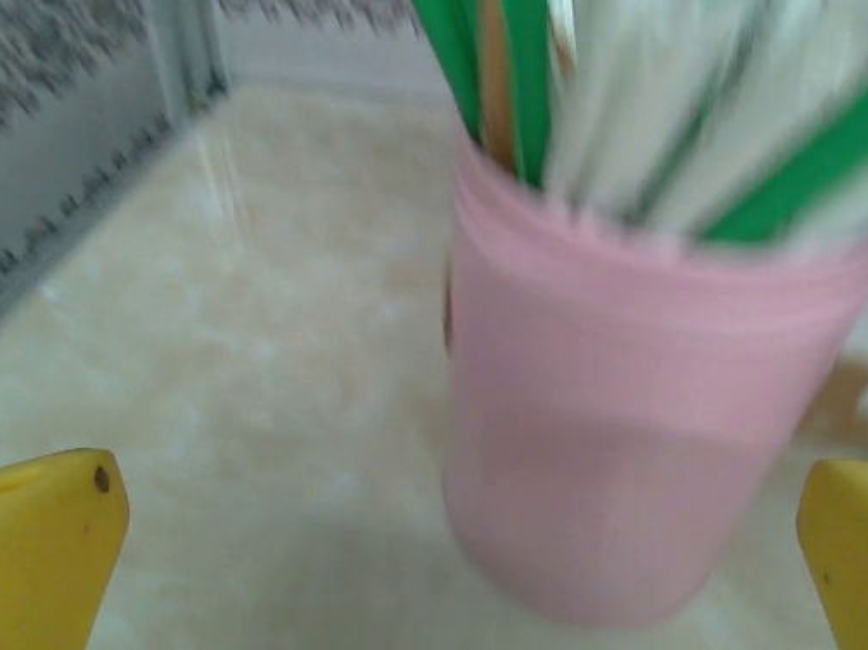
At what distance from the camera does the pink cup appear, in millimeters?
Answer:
147 millimetres
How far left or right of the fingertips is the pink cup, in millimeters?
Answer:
right: 37 millimetres
